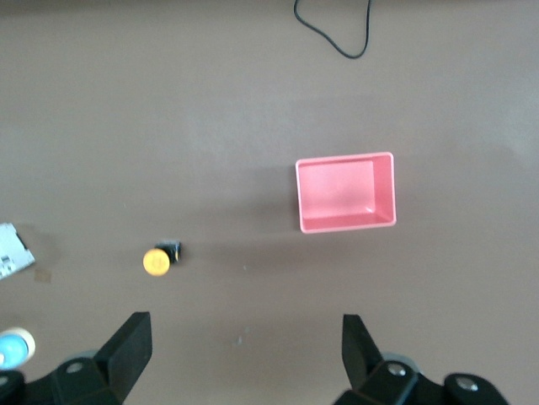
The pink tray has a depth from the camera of 550mm.
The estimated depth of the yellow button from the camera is 485mm.
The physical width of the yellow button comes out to 40mm.
